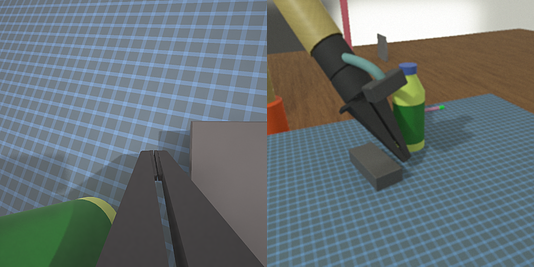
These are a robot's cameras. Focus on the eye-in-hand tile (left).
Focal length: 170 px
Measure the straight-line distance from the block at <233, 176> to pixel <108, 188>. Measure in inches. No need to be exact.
Best guess: 3 inches.

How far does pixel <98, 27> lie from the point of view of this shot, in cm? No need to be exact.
Pixel <98, 27> sits about 18 centimetres away.

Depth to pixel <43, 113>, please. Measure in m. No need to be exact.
About 0.17 metres.

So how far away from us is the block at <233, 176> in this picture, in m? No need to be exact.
The camera is 0.09 metres from the block at <233, 176>.

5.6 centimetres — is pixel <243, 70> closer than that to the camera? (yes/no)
no

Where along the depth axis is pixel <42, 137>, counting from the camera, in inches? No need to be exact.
About 7 inches.

